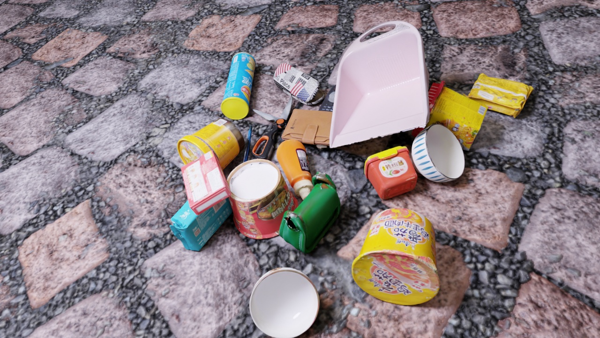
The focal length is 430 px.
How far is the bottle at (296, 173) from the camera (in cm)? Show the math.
Opposite edges: (284, 140), (310, 191)
True size ≈ 12.3 cm
Size in pixels = sqrt((310 - 284)^2 + (191 - 140)^2) = 57 px
Depth = focal length * true size / size in pixels = 430 * 12.3 / 57 = 92.8 cm
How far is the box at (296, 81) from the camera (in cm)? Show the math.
Opposite edges: (275, 70), (323, 99)
True size ≈ 14.4 cm
Size in pixels = sqrt((323 - 275)^2 + (99 - 70)^2) = 56 px
Depth = focal length * true size / size in pixels = 430 * 14.4 / 56 = 110.6 cm
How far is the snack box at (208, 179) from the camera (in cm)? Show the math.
Opposite edges: (192, 161), (216, 204)
True size ≈ 9.5 cm
Size in pixels = sqrt((216 - 192)^2 + (204 - 161)^2) = 49 px
Depth = focal length * true size / size in pixels = 430 * 9.5 / 49 = 83.4 cm
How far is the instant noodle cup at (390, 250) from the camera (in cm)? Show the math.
Opposite edges: (400, 207), (400, 305)
True size ≈ 16.1 cm
Size in pixels = 305 - 207 = 98 px
Depth = focal length * true size / size in pixels = 430 * 16.1 / 98 = 70.6 cm
